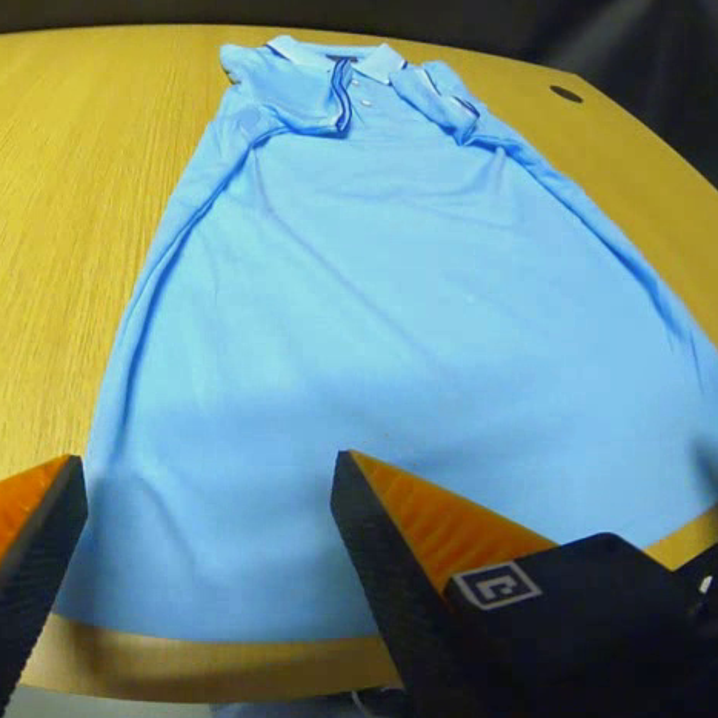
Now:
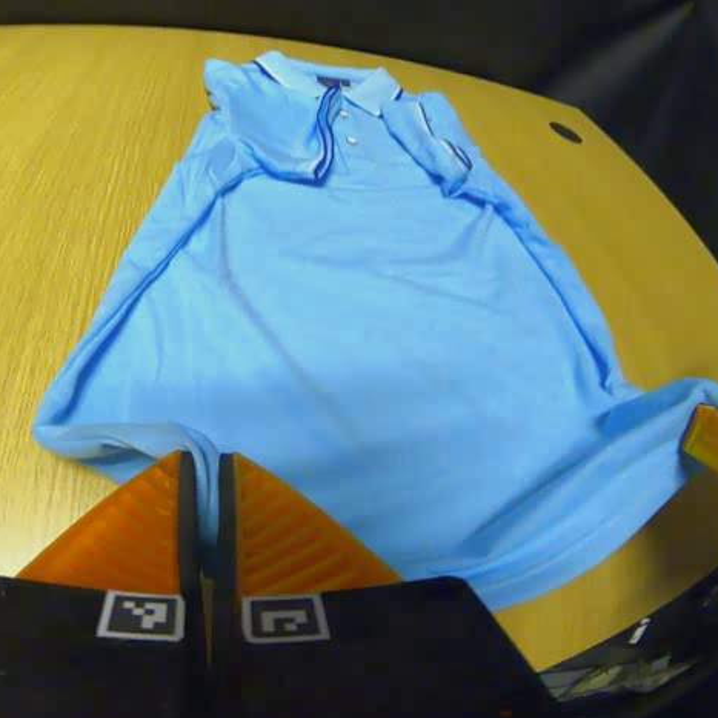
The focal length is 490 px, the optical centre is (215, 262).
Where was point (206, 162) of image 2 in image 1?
[236, 121]
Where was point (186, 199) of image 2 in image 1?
[222, 149]
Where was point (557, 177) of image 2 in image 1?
[563, 129]
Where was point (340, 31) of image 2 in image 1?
[341, 16]
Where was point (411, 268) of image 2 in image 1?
[438, 200]
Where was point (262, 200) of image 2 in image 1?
[290, 152]
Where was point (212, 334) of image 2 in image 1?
[264, 258]
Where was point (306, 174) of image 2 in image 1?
[328, 128]
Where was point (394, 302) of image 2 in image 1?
[427, 227]
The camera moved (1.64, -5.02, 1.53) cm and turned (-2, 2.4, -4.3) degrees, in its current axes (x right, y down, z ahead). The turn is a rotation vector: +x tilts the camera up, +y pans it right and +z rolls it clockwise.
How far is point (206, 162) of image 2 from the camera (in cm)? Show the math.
Same point in image 1: (236, 121)
Lens distortion: too large to triangulate
Depth ≈ 32.2 cm
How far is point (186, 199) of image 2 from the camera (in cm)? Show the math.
Same point in image 1: (222, 149)
Lens distortion: too large to triangulate
Depth ≈ 29.7 cm
